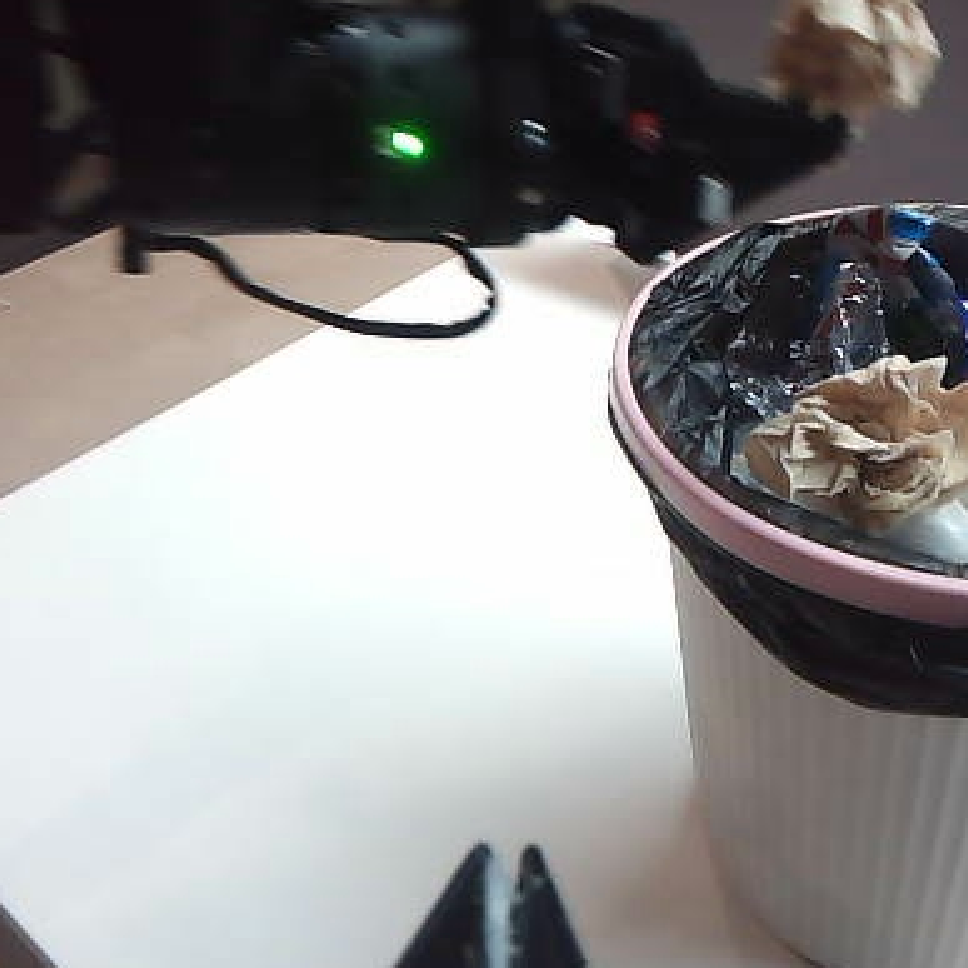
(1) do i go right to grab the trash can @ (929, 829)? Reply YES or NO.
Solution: YES
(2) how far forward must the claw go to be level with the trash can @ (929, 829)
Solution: About 20.3 centimeters.
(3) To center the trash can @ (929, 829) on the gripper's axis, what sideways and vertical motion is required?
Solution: 11.7 centimeters to the right and 24.8 centimeters down.
